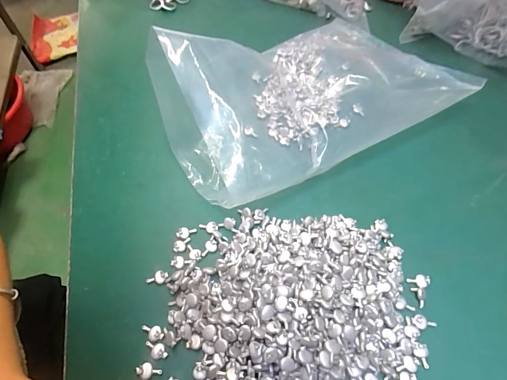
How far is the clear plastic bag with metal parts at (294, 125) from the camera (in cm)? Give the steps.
Edges: (155, 97), (485, 82)
Physical size ≈ 33.9 cm
Apparent size = √((485 - 155)² + (97 - 82)²) = 330 px
Focal length ≈ 320 px
Distance = focal length · physical size / apparent size = 320 · 33.9 / 330 = 32.9 cm
